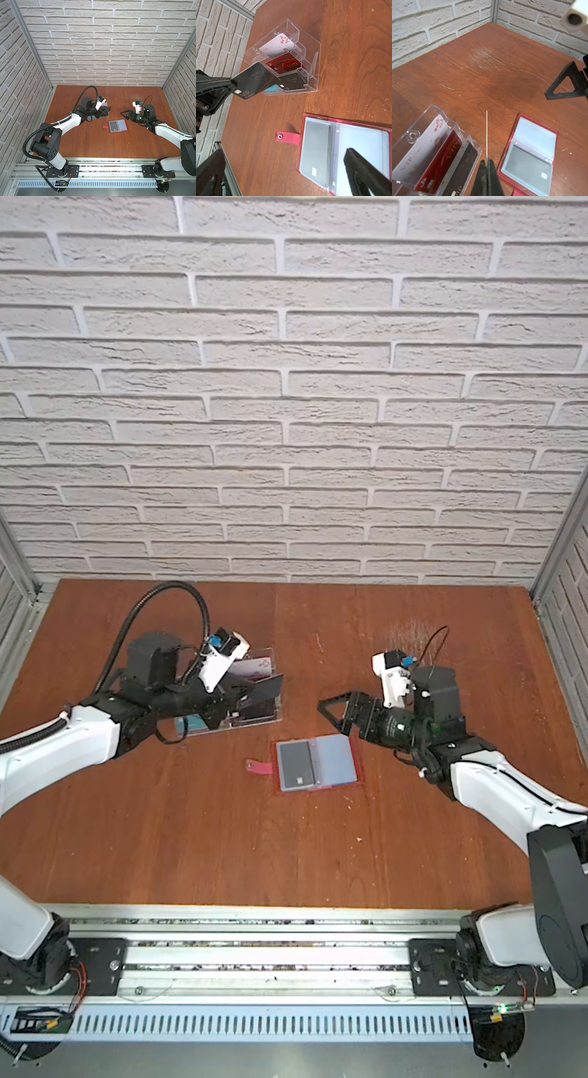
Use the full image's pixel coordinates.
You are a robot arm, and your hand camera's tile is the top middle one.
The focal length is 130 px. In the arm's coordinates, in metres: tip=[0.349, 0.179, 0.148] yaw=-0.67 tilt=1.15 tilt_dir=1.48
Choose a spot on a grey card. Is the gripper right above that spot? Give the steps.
Grey card: pixel (316, 149)
Going straight down, the gripper lands at: (360, 148)
Error right in the image: about -0.069 m
Error up in the image: about -0.002 m
Image right, in the arm's axes = (cos(yaw), sin(yaw)) = (cos(-0.67), sin(-0.67)) = (0.784, -0.621)
Image up, in the arm's axes = (-sin(yaw), cos(yaw)) = (0.621, 0.784)
Move = error right * image right + error up * image up = -0.069 * (0.784, -0.621) + (-0.002) * (0.621, 0.784) = (-0.055, 0.041) m
Goal = tip + move = (0.349, 0.179) + (-0.055, 0.041) = (0.294, 0.220) m
Length of the move = sqrt((-0.055)^2 + 0.041^2) = 0.069 m
Lined up (within 0.02 m)? 0.069 >= 0.02, so no
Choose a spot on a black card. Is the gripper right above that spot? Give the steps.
Black card: pixel (255, 80)
Going straight down, the gripper lands at: (360, 148)
Error right in the image: about -0.082 m
Error up in the image: about 0.091 m
Image right, in the arm's axes = (cos(yaw), sin(yaw)) = (cos(-0.67), sin(-0.67)) = (0.784, -0.621)
Image up, in the arm's axes = (-sin(yaw), cos(yaw)) = (0.621, 0.784)
Move = error right * image right + error up * image up = -0.082 * (0.784, -0.621) + 0.091 * (0.621, 0.784) = (-0.008, 0.122) m
Goal = tip + move = (0.349, 0.179) + (-0.008, 0.122) = (0.341, 0.301) m
Length of the move = sqrt((-0.008)^2 + 0.122^2) = 0.122 m
Lined up (within 0.02 m)? 0.122 >= 0.02, so no
